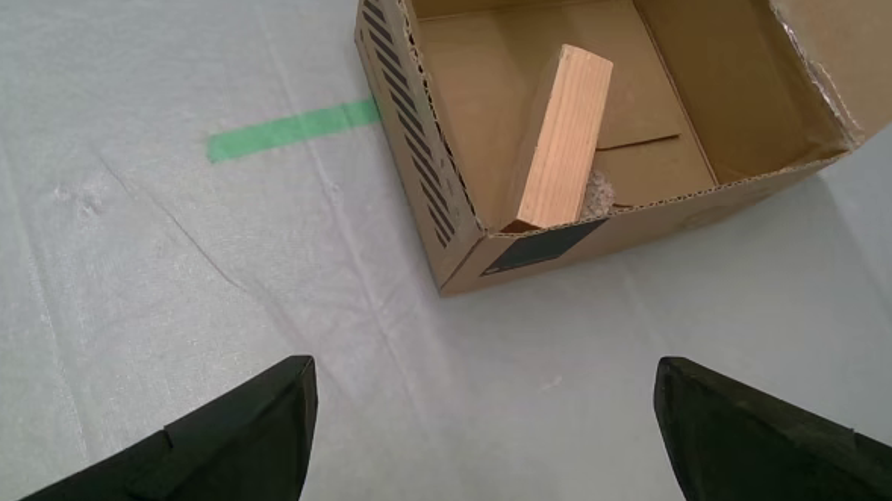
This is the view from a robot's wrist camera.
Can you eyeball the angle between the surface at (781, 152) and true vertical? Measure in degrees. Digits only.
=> 3
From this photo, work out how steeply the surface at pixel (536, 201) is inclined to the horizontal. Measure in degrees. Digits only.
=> 4
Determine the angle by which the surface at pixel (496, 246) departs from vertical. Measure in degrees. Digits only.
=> 0
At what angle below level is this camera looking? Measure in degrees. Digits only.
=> 66
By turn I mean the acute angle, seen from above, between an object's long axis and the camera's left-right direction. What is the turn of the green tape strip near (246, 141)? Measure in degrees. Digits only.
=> 23
